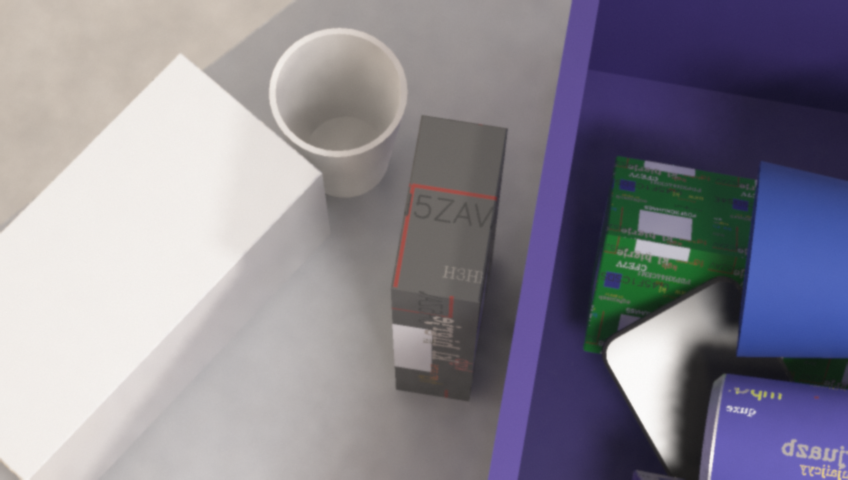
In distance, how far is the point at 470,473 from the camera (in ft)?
3.36

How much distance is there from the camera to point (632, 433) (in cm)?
102.6

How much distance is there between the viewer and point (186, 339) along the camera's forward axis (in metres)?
0.98

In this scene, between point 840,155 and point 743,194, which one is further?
point 840,155

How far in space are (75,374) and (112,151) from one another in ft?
0.37

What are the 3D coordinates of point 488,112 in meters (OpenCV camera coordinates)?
(0.035, -0.069, 1.084)

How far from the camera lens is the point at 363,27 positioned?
43.24 inches

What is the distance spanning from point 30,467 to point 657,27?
38.0 centimetres

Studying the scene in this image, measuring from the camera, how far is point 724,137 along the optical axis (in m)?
1.07

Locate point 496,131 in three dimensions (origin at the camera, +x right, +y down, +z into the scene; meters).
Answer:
(0.032, -0.047, 0.876)

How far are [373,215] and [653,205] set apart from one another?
0.17 metres

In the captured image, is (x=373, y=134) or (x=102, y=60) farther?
(x=102, y=60)

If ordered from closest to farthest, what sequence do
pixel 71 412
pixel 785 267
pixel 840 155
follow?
pixel 785 267 < pixel 71 412 < pixel 840 155

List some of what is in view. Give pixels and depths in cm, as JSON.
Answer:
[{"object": "cup", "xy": [340, 106], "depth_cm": 106.7}]

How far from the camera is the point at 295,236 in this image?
3.309 feet

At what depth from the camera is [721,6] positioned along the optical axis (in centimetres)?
98.1

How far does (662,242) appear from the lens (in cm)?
95.3

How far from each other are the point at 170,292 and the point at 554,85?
26.0cm
